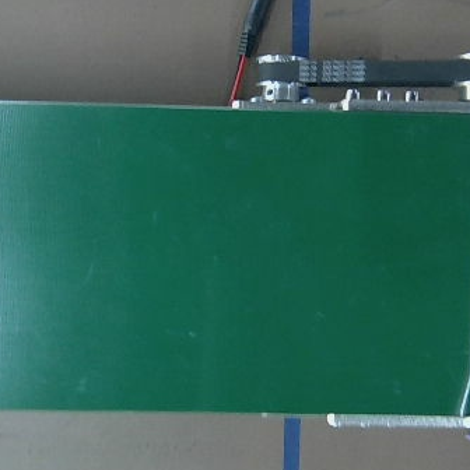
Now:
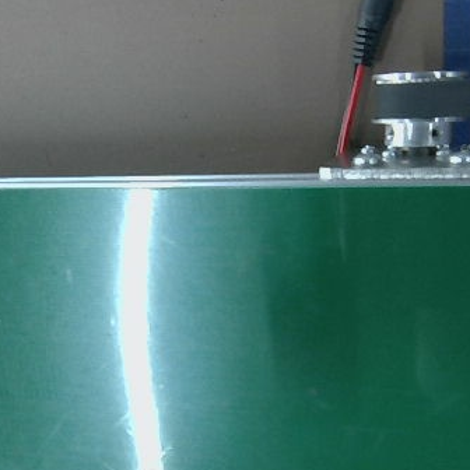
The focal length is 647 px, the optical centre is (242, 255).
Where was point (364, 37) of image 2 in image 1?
[246, 39]
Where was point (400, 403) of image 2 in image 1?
[276, 239]
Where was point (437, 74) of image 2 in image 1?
[293, 58]
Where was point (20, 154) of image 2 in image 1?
out of view
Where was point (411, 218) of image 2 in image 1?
[284, 129]
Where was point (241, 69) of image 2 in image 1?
[165, 53]
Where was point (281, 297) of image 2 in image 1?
[209, 176]
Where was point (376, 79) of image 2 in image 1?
[258, 59]
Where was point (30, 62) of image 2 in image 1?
[9, 35]
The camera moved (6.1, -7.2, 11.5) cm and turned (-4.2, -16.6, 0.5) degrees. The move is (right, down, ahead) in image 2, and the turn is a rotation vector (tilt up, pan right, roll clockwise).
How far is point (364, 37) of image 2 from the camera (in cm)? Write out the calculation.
Same point in image 1: (246, 39)
Lens distortion: small
Without the rotation = (246, 39) rotated by (4.2, 16.6, -0.5) degrees = (440, -28)
Shift in x = 440 - 364 = 76 px
Pixels from centre = 440 - 242 = 198 px
Depth = (focal length * move right - pixels from centre * move ahead) / shift = (647 * 6.1 - 198 * 11.5) / 76 = (3946.7 - 2277) / 76 = 1669.7 / 76 = 22.0 cm
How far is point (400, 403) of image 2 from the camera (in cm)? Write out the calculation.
Same point in image 1: (276, 239)
Lens distortion: small
Without the rotation = (276, 239) rotated by (4.2, 16.6, -0.5) degrees = (473, 187)
Shift in y = 187 - 403 = -216 px
Pixels from centre = 187 - 255 = -68 px
Depth = (focal length * move down - pixels from centre * move ahead) / shift = (647 * (-7.2) - (-68) * 11.5) / (-216) = (-4658.4 - (-782)) / (-216) = -3876.4 / (-216) = 17.9 cm
